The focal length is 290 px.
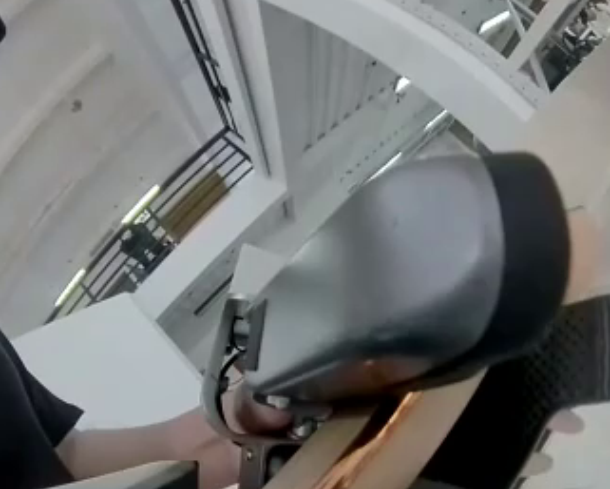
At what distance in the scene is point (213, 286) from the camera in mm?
3962

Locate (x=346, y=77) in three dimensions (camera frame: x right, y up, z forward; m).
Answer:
(0.463, 1.822, 3.102)

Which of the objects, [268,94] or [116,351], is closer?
[116,351]

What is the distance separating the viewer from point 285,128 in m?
2.61

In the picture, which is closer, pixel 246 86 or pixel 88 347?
pixel 88 347

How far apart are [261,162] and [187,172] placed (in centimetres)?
128.5

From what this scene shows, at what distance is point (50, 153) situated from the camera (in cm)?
363.1

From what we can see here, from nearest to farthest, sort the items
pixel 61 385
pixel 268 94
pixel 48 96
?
pixel 61 385 → pixel 268 94 → pixel 48 96

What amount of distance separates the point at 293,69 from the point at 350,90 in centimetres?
144.6

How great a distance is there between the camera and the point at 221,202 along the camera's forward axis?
359.7cm

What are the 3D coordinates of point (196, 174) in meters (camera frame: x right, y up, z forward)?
(-1.446, 1.006, 3.865)

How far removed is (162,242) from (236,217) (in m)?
1.10

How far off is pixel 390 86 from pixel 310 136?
1.51 meters

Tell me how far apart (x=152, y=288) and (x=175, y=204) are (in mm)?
1185

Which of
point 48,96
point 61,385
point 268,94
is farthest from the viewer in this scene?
point 48,96

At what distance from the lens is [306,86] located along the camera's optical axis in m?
2.69

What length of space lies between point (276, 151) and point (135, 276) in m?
2.50

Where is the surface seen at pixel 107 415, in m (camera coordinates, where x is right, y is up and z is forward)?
(-1.142, -0.924, 1.217)

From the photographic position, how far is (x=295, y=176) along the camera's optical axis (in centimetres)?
355.5

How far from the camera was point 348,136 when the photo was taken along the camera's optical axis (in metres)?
4.14

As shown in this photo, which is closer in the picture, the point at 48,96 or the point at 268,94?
the point at 268,94

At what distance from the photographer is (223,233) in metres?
3.44

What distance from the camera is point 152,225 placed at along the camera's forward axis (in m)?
3.64
